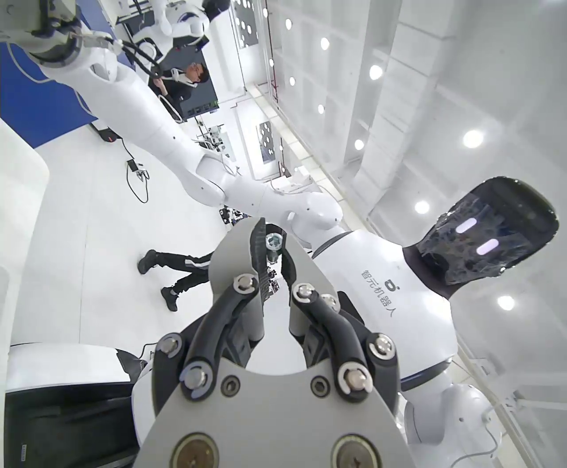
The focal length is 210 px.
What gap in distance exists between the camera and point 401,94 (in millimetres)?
3979

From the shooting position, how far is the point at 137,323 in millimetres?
1502

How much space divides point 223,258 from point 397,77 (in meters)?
5.480

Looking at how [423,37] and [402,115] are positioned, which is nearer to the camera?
[423,37]

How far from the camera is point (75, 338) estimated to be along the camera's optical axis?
1019 mm

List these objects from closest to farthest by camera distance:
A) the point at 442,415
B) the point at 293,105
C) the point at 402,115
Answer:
the point at 442,415 → the point at 402,115 → the point at 293,105

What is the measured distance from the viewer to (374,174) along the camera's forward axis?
535.7 centimetres

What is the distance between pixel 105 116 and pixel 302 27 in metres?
7.047

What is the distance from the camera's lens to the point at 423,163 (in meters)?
4.257

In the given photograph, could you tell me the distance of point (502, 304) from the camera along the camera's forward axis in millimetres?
3110

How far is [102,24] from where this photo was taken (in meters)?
0.656

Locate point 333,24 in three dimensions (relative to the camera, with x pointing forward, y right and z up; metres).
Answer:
(4.198, 1.222, 4.562)

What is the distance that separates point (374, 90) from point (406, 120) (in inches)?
44.49

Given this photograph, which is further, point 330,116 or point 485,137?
point 330,116

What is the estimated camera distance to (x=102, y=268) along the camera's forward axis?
1.382 meters

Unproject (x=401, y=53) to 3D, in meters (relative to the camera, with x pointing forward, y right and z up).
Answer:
(3.648, 2.305, 3.432)

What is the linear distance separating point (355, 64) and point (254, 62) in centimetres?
433.0

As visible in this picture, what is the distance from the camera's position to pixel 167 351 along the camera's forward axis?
0.072 meters

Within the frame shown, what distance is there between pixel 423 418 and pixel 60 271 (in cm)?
160.0

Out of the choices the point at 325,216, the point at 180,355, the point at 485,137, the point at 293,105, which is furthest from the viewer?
the point at 293,105

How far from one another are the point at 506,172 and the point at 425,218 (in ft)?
5.654

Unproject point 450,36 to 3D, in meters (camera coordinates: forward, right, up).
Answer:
(2.936, 2.731, 3.190)

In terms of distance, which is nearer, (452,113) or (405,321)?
(405,321)
